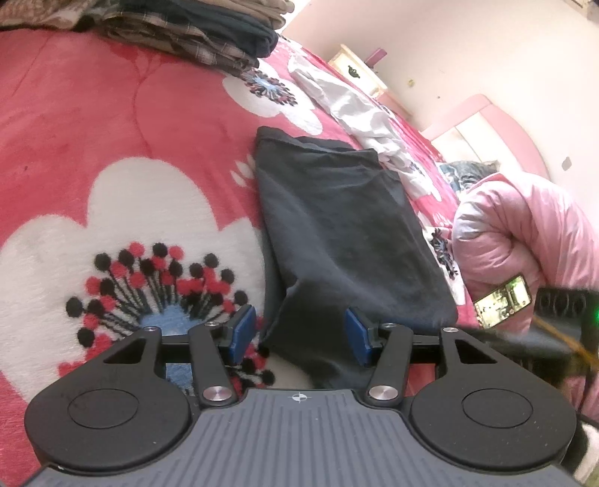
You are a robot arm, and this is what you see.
(1) Which of these is closer to the viewer: the red flowered blanket located at (93, 124) or the dark grey garment located at (337, 224)? Return JSON.
Solution: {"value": "red flowered blanket"}
(2) How far does the bunched pink quilt located at (524, 232) lie from the point of view of this shot? (in millimeters) Return JSON.
Solution: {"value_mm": 467}
(3) hey which is further back, the crumpled white garment located at (359, 109) or the surface at (286, 264)
Return JSON.
Solution: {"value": "crumpled white garment located at (359, 109)"}
(4) the phone located at (502, 295) or the surface at (282, 252) nearer to camera
Return JSON.
Solution: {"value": "surface at (282, 252)"}
(5) Looking at this photo, what's the depth of the surface at (527, 226)? (in millimeters) Return JSON.
Solution: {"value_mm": 454}
(6) From where this photo was taken, how far away is the surface at (181, 79)? (in millimeters) Return JSON.
Solution: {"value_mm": 270}
